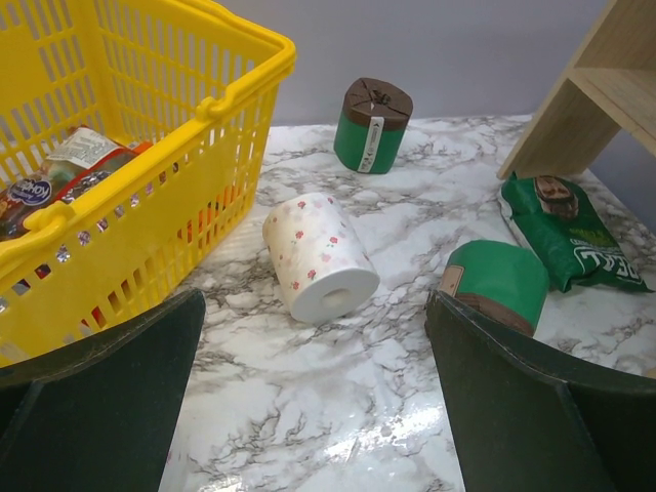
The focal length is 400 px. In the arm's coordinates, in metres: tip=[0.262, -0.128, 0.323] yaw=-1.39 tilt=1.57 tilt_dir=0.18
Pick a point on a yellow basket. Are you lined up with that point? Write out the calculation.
Yellow basket: pixel (182, 76)
Going straight down, the gripper lands at: (268, 474)
Gap right in the image ≈ -0.153 m
Gap up in the image ≈ 0.400 m
Image right, in the arm's axes = (cos(yaw), sin(yaw)) = (cos(-1.39), sin(-1.39)) = (0.180, -0.984)
Image up, in the arm's axes = (-sin(yaw), cos(yaw)) = (0.984, 0.180)
Move = gap right * image right + gap up * image up = -0.153 * (0.180, -0.984) + 0.400 * (0.984, 0.180) = (0.366, 0.223) m
New position = tip + move = (0.262, -0.128) + (0.366, 0.223) = (0.628, 0.095) m
Distance to move = sqrt(0.366^2 + 0.223^2) = 0.429 m
Lined up (within 0.02 m)? 0.429 >= 0.02, so no
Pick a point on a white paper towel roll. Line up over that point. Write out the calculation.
White paper towel roll: pixel (324, 269)
Going straight down, the gripper lands at: (268, 474)
Gap right in the image ≈ 0.035 m
Gap up in the image ≈ 0.170 m
Image right, in the arm's axes = (cos(yaw), sin(yaw)) = (cos(-1.39), sin(-1.39)) = (0.180, -0.984)
Image up, in the arm's axes = (-sin(yaw), cos(yaw)) = (0.984, 0.180)
Move = gap right * image right + gap up * image up = 0.035 * (0.180, -0.984) + 0.170 * (0.984, 0.180) = (0.174, -0.004) m
New position = tip + move = (0.262, -0.128) + (0.174, -0.004) = (0.436, -0.132) m
Distance to move = sqrt(0.174^2 + (-0.004)^2) = 0.174 m
Lined up before the move (within 0.02 m)? 0.174 >= 0.02, so no
